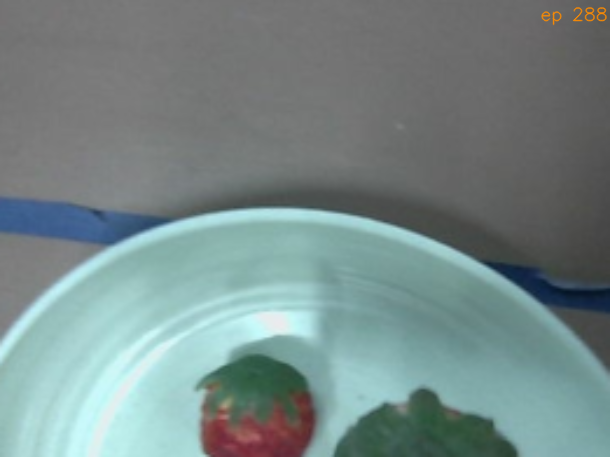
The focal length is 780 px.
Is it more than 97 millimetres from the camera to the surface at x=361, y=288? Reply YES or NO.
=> YES
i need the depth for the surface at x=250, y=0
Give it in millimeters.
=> 208
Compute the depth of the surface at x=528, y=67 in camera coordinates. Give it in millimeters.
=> 197
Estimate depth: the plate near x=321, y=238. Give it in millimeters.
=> 192
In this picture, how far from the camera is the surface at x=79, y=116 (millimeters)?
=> 221
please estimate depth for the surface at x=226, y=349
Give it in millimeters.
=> 212
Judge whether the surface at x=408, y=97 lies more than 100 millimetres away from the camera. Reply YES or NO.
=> YES
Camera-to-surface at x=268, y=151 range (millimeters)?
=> 212
